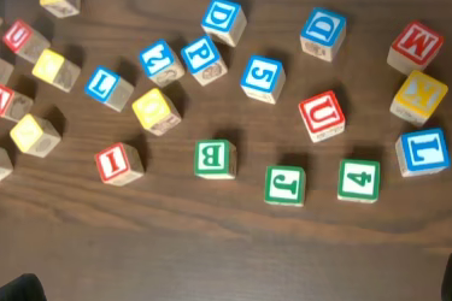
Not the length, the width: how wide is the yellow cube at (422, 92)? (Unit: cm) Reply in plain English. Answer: To fit around the yellow cube at (422, 92), the fingers should spread 2.9 cm.
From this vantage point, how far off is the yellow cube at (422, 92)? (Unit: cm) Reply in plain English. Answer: Seen from the camera, the yellow cube at (422, 92) lies at a depth of 30.4 cm.
